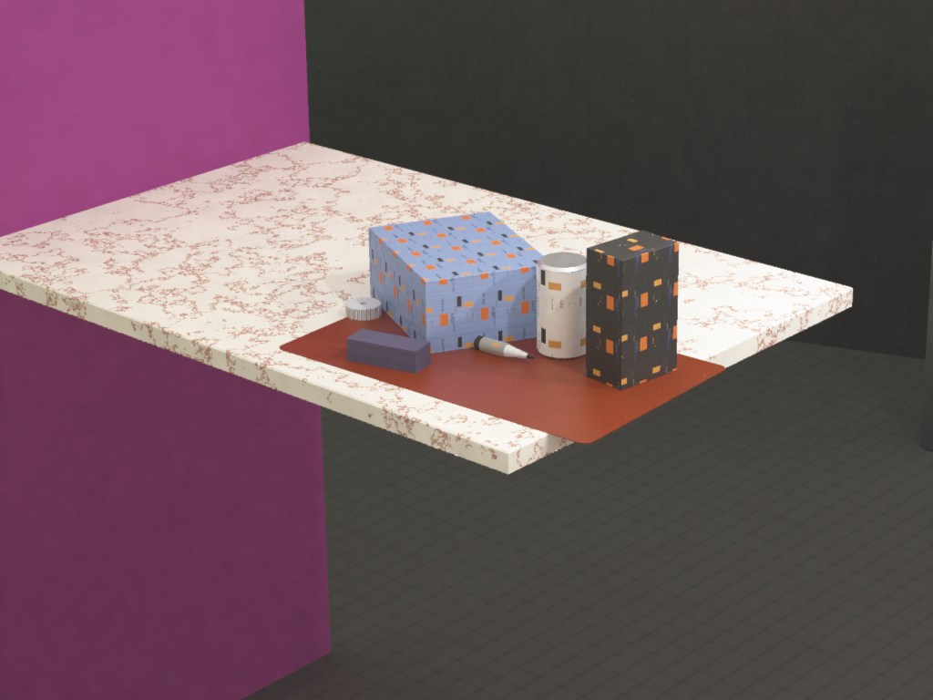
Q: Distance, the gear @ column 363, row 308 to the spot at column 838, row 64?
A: 2.44 m.
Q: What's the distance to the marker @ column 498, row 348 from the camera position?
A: 2.92 m.
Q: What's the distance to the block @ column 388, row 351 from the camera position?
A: 2.89 m.
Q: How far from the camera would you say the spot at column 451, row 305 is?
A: 2.93 m.
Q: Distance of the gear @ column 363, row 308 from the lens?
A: 3.05 m.
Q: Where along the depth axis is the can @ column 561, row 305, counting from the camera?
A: 2.88 m.
